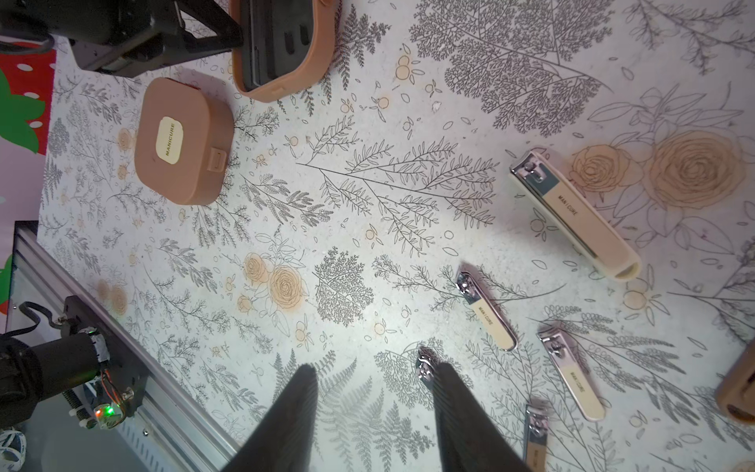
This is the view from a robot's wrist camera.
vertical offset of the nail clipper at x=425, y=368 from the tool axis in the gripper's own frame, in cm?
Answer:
8.1 cm down
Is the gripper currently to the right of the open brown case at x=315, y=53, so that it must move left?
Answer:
yes
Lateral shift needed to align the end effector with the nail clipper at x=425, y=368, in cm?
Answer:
3.7 cm right
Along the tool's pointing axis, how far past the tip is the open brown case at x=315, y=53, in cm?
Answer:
approx. 16.8 cm
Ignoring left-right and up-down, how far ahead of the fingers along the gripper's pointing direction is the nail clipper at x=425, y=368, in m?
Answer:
approx. 0.070 m
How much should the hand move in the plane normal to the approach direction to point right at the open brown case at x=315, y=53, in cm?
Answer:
4.5 cm left, then 11.1 cm up
